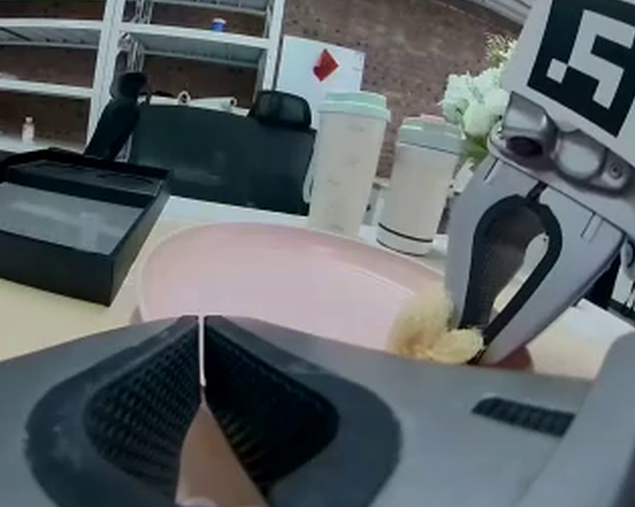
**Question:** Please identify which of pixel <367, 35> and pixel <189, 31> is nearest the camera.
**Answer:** pixel <189, 31>

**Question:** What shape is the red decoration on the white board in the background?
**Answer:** It is diamond-shaped.

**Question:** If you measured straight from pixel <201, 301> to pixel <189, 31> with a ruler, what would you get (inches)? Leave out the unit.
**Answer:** 69.5

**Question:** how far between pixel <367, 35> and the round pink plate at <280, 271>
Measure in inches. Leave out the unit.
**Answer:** 103.2

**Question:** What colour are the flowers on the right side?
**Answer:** The flowers are white.

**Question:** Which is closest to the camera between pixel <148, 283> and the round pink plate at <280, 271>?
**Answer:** pixel <148, 283>

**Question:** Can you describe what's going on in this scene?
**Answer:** A robotic gripper on the right is holding a pale yellow, fluffy-looking item against a plate on a table, while another gripper's jaws are in the foreground. Two lidded cups, white flowers and a black box are also around the table. Behind them are an office chair, metal shelves and a brick wall.

